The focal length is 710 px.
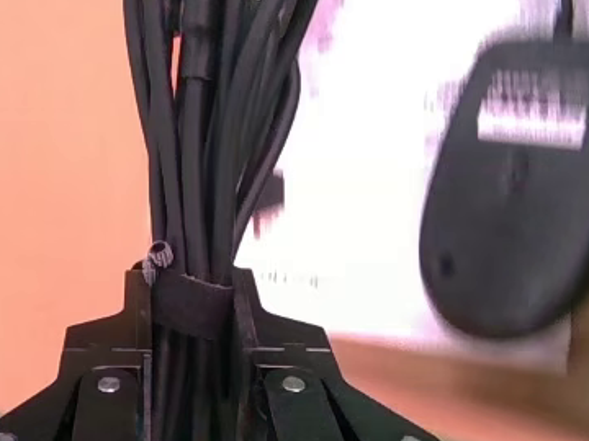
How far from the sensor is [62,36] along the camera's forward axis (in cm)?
33.5

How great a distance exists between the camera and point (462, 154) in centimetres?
27.0

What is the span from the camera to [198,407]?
0.148m

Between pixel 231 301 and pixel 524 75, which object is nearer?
pixel 231 301

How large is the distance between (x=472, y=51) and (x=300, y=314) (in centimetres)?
12.1

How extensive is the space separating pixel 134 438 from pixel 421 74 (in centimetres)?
21.5

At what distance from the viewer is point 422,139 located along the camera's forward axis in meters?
0.285

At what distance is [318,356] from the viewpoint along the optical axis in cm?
13.4

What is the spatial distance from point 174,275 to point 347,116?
168 mm

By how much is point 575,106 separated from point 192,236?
15.7 centimetres

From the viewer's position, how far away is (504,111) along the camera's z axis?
0.864ft

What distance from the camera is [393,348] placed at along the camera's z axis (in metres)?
0.291

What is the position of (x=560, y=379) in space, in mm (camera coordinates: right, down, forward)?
(91, 57, 267)

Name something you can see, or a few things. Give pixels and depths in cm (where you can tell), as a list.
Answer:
- mouse (527, 193): 25.9 cm
- data cable (198, 126)

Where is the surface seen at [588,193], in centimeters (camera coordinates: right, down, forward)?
(9.1, -0.8, 25.0)

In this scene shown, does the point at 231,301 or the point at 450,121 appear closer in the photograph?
the point at 231,301

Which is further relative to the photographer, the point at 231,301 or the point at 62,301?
the point at 62,301

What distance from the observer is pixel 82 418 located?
10.4 centimetres
